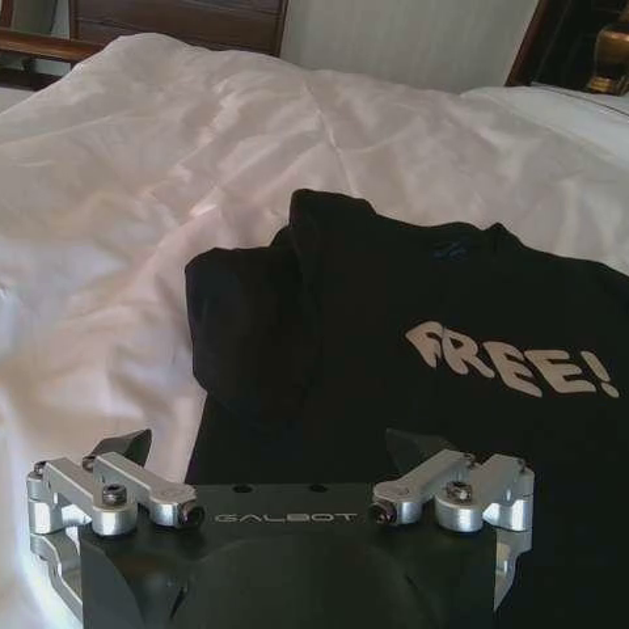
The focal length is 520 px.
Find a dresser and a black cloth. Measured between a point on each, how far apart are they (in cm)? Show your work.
Dresser: pixel (247, 25), depth: about 272.8 cm
Black cloth: pixel (349, 330), depth: about 37.6 cm
Difference in the image plane: about 157.7 cm
Depth difference = 272.8 - 37.6 = 235.2 cm
Distance = sqrt(difference in the image plane^2 + depth difference^2) = sqrt(157.7^2 + 235.2^2) = 283.2 cm
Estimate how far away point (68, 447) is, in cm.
26.7
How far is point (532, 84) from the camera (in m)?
3.15
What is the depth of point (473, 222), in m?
0.62
